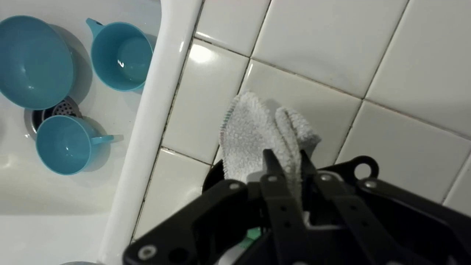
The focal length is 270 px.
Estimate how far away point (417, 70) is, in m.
0.241
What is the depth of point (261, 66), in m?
0.253
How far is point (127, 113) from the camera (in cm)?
47.6
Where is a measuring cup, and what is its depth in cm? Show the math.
Pixel: (121, 47)
Opposite edges: (113, 89), (120, 22)
Span in the image = sqrt((120 - 113)^2 + (89 - 22)^2) = 67 px
Actual span ≈ 9.9 cm
Depth = focal length * actual span / span in the image = 270 * 9.9 / 67 = 39.9 cm
